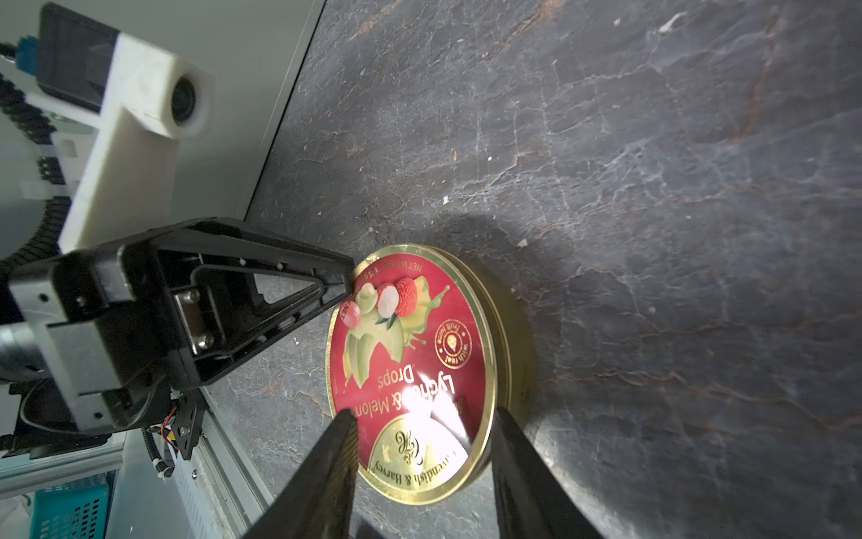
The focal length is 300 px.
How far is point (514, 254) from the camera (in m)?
0.14
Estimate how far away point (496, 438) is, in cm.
8.9
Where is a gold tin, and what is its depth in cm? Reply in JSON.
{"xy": [423, 371], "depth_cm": 11.8}
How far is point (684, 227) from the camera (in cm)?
10.5
